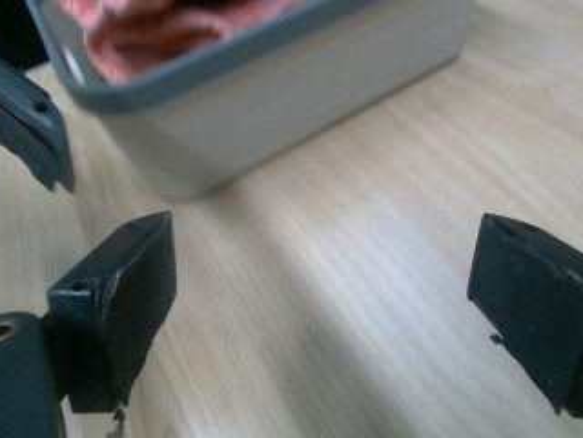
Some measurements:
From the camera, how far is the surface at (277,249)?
Roughly 213 mm from the viewpoint.
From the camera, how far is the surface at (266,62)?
Roughly 194 mm from the viewpoint.
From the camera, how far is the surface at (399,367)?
Roughly 169 mm from the viewpoint.
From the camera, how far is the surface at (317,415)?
Roughly 162 mm from the viewpoint.
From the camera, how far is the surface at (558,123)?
Roughly 239 mm from the viewpoint.
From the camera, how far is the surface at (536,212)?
Roughly 205 mm from the viewpoint.
